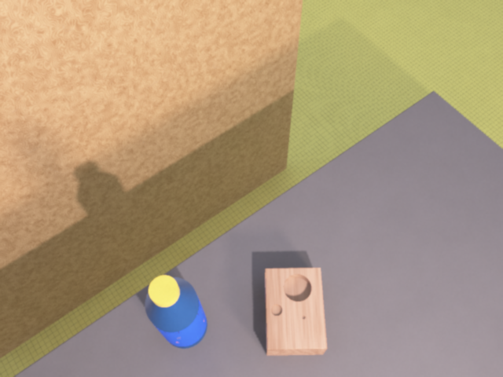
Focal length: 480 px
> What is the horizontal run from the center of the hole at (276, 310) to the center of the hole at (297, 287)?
1.6 inches.
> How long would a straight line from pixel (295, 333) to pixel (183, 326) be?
5.7 inches.
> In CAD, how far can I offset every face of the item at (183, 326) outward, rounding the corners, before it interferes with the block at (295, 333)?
3.1 inches.
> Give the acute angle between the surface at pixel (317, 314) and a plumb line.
90 degrees.
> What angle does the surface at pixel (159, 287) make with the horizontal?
0 degrees.
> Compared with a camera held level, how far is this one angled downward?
62 degrees.
